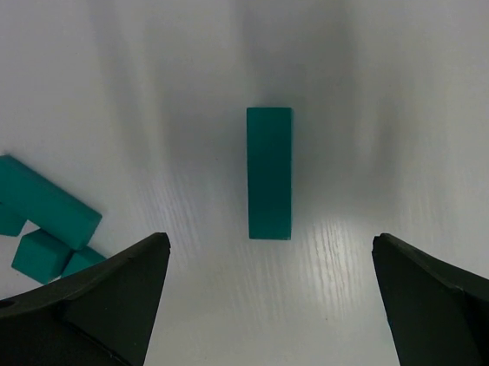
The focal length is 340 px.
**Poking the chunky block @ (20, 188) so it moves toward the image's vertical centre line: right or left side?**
Left

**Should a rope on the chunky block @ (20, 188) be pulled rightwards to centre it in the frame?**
Yes

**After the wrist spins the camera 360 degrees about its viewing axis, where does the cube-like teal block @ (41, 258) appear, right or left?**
Left

